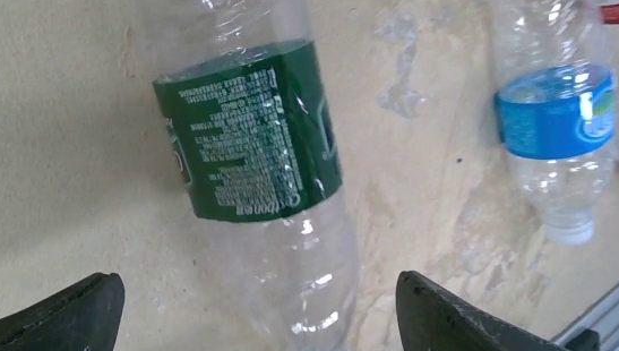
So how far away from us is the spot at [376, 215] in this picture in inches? Roughly 11.3in.
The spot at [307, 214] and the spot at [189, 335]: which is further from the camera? The spot at [189, 335].
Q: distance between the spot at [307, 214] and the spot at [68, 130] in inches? Roughly 3.8in.
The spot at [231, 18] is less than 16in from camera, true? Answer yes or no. Yes.
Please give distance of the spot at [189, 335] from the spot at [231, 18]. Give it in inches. Roughly 5.8in.
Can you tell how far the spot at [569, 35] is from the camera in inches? Roughly 11.4in.
